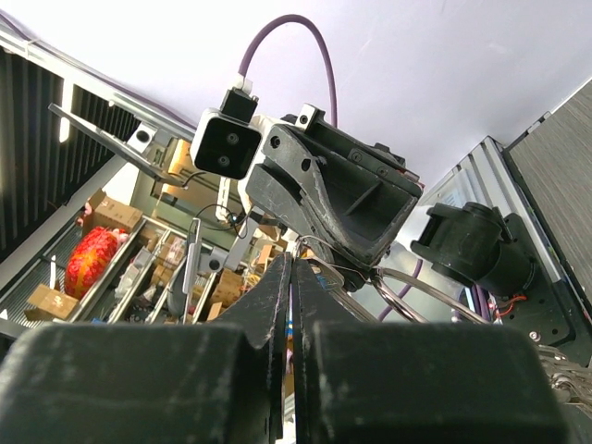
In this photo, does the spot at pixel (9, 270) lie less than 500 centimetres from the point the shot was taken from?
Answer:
Yes.
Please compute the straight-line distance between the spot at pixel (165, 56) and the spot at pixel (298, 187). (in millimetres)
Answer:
Around 572 millimetres.
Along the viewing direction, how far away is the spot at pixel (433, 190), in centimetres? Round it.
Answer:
Around 76 centimetres.
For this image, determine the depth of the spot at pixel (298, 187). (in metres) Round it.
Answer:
Around 0.22 metres.
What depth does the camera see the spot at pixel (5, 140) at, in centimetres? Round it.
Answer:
Around 293 centimetres.
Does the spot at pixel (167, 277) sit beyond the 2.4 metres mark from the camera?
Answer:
Yes.
